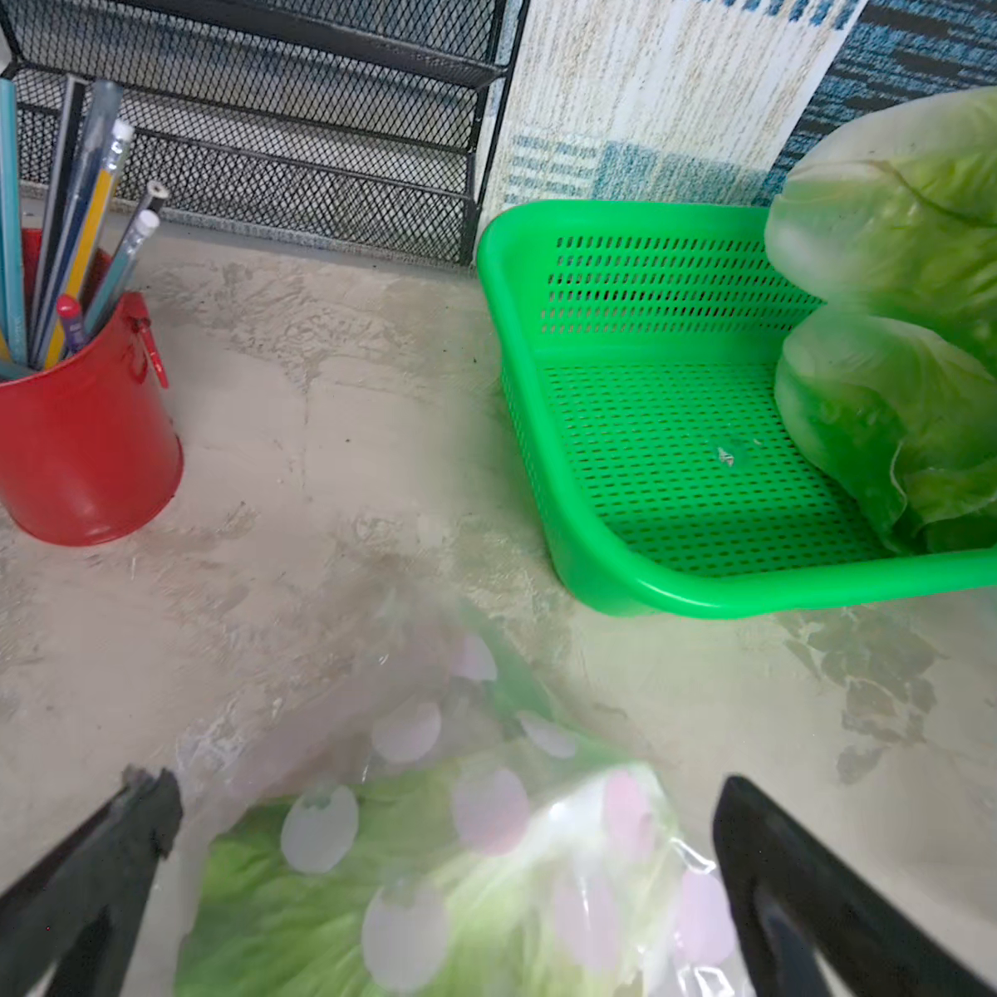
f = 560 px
- A robot computes the horizontal offset from the bagged cabbage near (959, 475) to the red cup in image pixels, with x increasing rightward. Is that offset negative or positive?
- negative
- Reading the image from right to left, which do you come to first, the bagged cabbage or the red cup?
- the bagged cabbage
